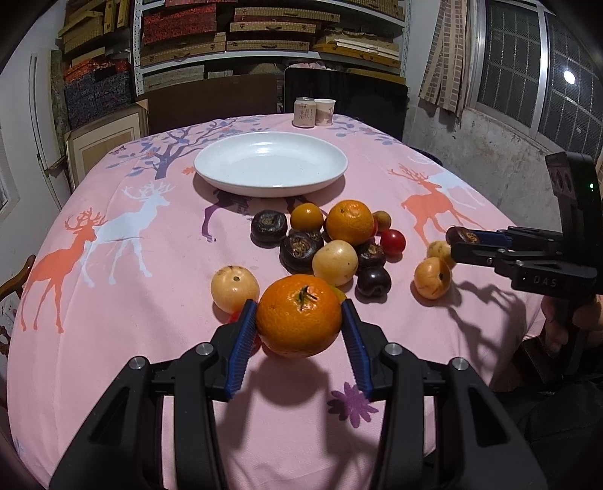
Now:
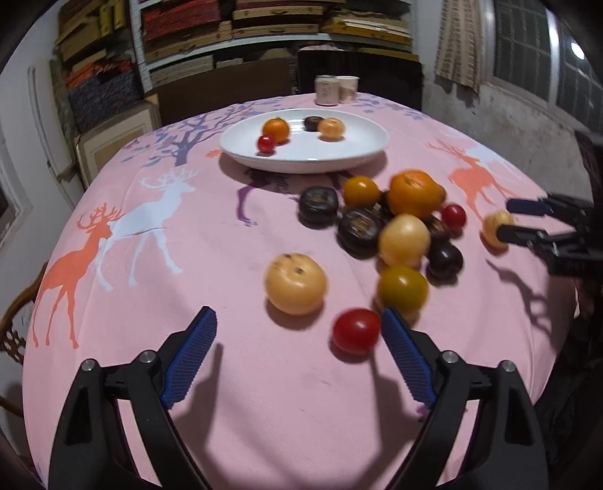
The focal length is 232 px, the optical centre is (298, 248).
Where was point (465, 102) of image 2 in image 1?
[447, 126]
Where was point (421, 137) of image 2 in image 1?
[385, 163]
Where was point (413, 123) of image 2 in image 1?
[381, 148]
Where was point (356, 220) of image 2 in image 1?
[296, 242]
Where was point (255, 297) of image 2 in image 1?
[207, 300]
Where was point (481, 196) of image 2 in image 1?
[432, 222]
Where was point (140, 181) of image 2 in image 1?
[123, 190]
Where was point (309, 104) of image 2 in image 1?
[286, 125]
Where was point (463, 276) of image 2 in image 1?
[390, 296]
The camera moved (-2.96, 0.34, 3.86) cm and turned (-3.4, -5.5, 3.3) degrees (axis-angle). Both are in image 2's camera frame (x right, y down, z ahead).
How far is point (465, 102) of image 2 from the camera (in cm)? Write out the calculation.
In image 1: (447, 126)
Lens distortion: too large to triangulate
Estimated depth ≈ 105.1 cm
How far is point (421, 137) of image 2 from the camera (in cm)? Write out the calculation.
In image 1: (385, 163)
Lens distortion: too large to triangulate
Estimated depth ≈ 38.2 cm
